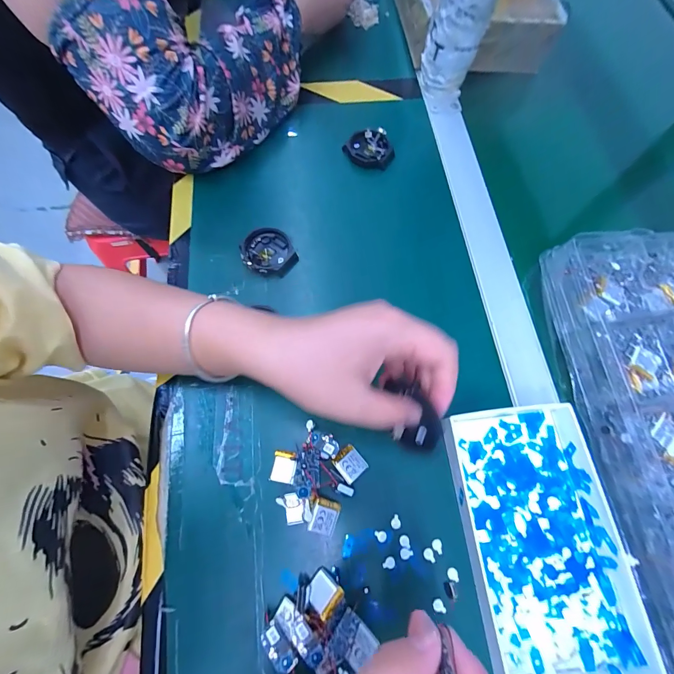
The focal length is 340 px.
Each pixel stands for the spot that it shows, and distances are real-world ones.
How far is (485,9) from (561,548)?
492 mm

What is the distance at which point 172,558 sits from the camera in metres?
0.25

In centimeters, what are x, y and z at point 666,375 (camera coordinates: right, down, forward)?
(26.6, 3.1, 27.3)

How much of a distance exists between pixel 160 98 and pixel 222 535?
0.37 metres

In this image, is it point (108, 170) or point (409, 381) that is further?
point (108, 170)

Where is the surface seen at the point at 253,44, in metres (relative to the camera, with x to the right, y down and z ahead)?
(-0.087, -0.306, 0.353)

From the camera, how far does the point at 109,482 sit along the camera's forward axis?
0.978ft

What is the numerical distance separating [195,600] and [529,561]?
0.792 ft

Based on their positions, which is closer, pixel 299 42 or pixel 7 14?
pixel 7 14

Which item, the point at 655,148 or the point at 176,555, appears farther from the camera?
the point at 655,148

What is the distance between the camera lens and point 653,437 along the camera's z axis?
25.8cm

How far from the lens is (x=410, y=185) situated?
1.318 ft

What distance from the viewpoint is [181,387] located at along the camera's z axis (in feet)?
0.94

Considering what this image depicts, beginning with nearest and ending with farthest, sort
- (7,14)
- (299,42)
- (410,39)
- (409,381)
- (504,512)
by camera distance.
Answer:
(409,381) < (504,512) < (7,14) < (299,42) < (410,39)

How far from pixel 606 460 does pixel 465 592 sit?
0.16 meters

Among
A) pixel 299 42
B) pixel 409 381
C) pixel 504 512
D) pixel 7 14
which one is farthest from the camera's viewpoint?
pixel 299 42

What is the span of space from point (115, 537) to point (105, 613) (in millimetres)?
52

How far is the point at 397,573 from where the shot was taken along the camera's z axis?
0.25 m

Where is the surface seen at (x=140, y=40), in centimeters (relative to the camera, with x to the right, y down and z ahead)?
(-16.3, -24.6, 28.0)

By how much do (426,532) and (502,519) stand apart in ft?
0.19

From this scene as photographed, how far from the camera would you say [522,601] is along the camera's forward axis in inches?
9.38

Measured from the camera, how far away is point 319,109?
41.4 cm

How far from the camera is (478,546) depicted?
9.92 inches
